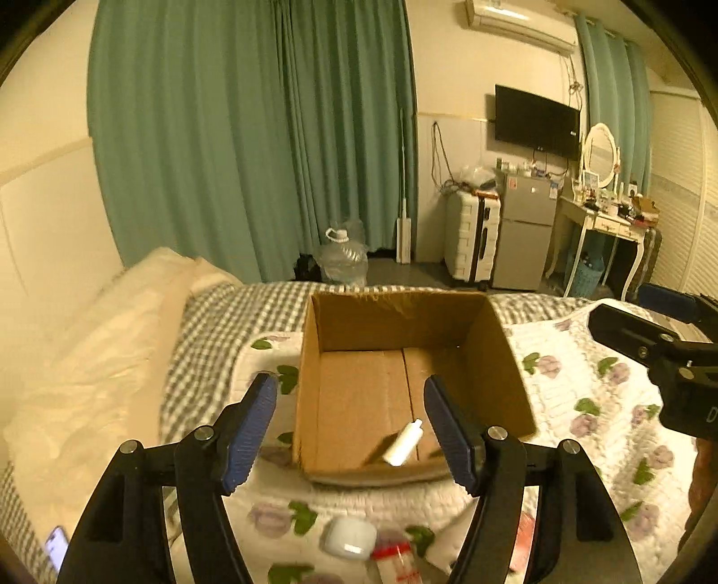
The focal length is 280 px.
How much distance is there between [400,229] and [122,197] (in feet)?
6.011

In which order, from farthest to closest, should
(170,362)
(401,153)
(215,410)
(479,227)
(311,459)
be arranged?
(401,153), (479,227), (170,362), (215,410), (311,459)

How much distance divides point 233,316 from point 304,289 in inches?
5.75

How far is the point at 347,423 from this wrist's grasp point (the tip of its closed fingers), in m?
0.204

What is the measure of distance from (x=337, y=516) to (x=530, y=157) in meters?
2.213

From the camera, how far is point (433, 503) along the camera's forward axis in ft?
0.756

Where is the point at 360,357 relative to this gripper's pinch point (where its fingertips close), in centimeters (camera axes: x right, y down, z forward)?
(1.6, 3.4, 23.9)

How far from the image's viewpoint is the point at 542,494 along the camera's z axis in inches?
2.18

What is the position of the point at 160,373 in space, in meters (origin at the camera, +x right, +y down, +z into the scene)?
(-0.302, 0.106, 0.361)

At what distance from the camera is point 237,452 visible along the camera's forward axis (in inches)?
2.79

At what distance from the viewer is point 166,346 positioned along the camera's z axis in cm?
41.0

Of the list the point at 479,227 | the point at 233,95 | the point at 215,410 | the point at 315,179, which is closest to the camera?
the point at 215,410

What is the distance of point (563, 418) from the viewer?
0.272 m

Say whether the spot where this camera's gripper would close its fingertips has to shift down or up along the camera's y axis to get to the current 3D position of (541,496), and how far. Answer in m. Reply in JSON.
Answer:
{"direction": "down", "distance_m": 0.025}

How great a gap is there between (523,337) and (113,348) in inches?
27.61

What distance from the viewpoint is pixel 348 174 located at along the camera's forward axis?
1.891m

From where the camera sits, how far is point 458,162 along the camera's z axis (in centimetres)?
164.7

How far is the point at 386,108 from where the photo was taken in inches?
62.53

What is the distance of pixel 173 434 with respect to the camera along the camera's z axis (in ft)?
0.903

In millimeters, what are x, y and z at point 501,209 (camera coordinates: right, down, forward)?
(930, -595, 1422)

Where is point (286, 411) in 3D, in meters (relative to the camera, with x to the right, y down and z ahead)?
(-0.076, 0.129, 0.320)

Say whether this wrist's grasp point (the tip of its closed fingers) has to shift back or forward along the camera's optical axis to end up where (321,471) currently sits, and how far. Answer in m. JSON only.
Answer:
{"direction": "forward", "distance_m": 0.048}

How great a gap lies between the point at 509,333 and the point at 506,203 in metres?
1.365

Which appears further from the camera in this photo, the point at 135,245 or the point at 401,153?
the point at 401,153

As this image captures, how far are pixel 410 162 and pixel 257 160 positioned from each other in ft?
3.481

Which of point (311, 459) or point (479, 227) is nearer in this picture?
point (311, 459)

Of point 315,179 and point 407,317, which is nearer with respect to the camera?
point 407,317
